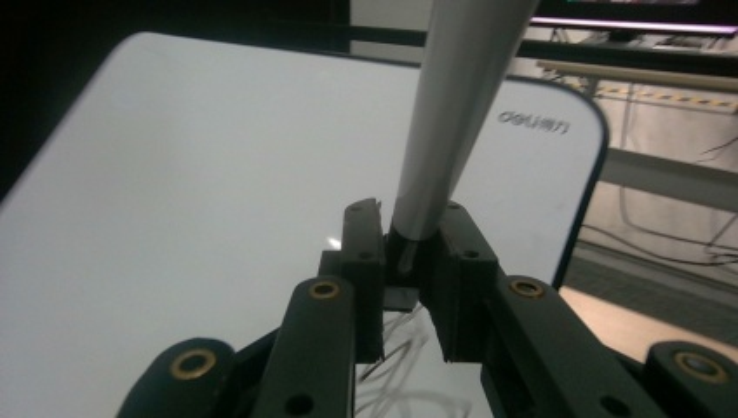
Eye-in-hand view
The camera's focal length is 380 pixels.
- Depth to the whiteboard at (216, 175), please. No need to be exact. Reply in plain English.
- The depth is 235 mm.
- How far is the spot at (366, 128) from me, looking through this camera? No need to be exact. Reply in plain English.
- Roughly 208 mm from the viewpoint.
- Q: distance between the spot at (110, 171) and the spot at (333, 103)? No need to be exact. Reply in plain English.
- Somewhere around 180 mm.
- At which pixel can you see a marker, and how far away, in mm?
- (453, 112), 56 mm
